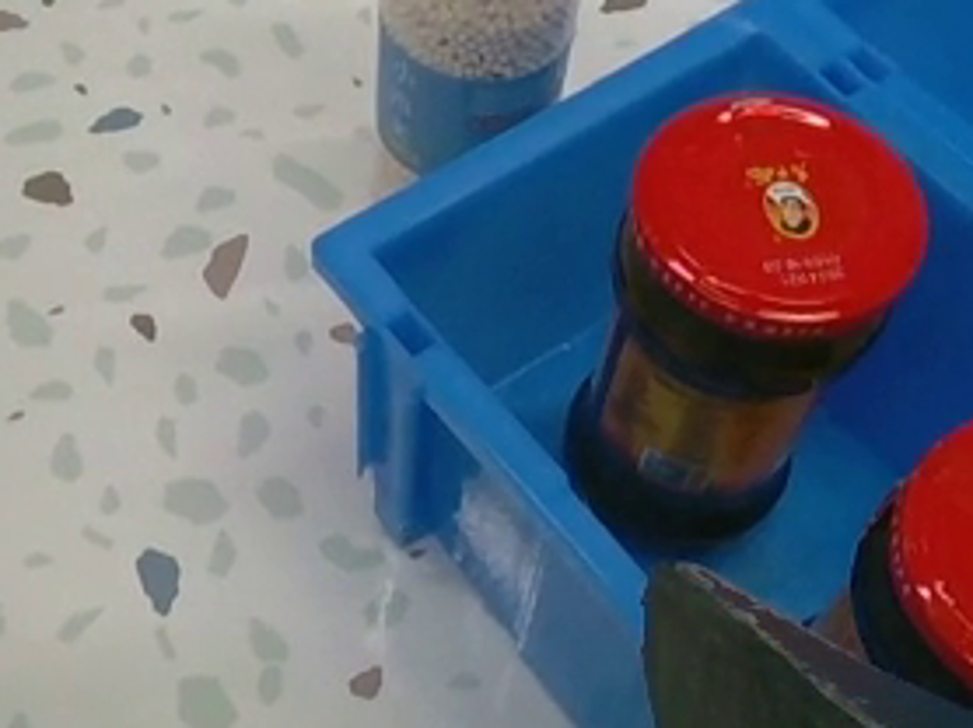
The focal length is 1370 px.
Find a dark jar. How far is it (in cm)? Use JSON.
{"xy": [775, 225], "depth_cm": 30.3}
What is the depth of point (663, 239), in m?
0.303
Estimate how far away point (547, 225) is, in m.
0.379
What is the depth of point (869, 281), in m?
0.296
